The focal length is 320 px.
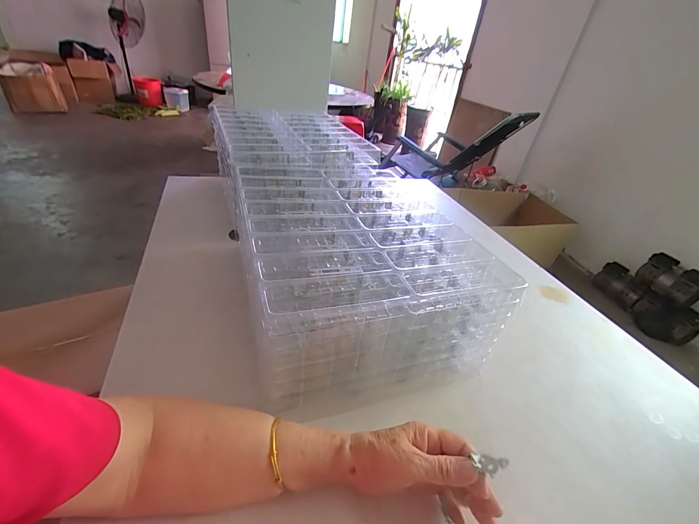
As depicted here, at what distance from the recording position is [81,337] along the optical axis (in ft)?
2.584

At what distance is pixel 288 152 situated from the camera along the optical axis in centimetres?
69.7

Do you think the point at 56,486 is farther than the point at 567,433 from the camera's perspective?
No

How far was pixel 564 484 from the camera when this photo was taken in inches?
15.51

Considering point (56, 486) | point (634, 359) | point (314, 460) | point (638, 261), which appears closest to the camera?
point (56, 486)

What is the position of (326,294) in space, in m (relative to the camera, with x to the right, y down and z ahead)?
(-0.029, 0.040, 0.401)

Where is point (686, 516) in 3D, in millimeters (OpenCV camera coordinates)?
(400, 301, 382)

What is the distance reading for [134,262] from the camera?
6.067 feet

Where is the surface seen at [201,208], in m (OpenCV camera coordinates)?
(-0.386, -0.140, 0.838)

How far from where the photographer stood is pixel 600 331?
64.1 centimetres

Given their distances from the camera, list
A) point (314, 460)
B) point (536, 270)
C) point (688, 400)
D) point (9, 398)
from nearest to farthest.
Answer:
point (9, 398)
point (314, 460)
point (688, 400)
point (536, 270)

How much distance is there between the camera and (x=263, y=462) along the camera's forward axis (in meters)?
0.320

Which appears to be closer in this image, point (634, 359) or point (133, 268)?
point (634, 359)

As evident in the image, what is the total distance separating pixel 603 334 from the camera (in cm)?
63.5

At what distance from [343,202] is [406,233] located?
0.124 m

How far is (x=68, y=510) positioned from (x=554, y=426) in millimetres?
564

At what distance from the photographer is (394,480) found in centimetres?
31.6

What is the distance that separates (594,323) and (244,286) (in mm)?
706

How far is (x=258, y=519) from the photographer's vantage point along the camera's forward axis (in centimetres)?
32.2

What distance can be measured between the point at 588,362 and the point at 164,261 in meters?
0.809

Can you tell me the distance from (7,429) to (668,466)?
0.699 metres

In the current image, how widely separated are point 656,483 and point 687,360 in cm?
212.9

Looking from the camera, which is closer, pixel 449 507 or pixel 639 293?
pixel 449 507
